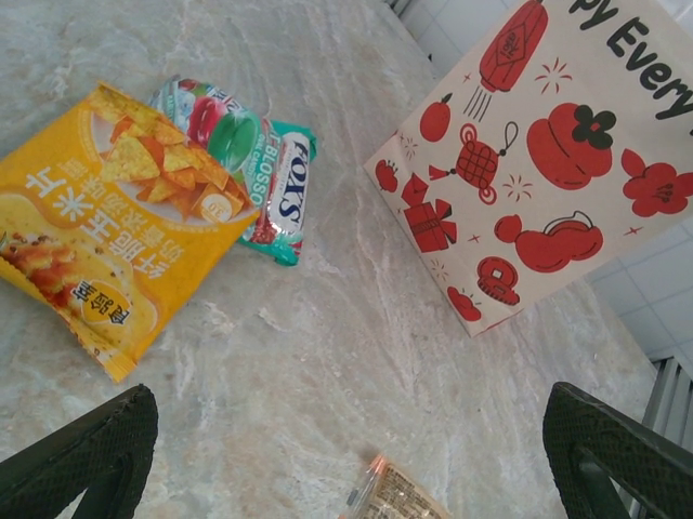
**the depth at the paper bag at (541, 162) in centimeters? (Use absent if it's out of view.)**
29.8cm

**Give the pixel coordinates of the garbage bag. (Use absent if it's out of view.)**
absent

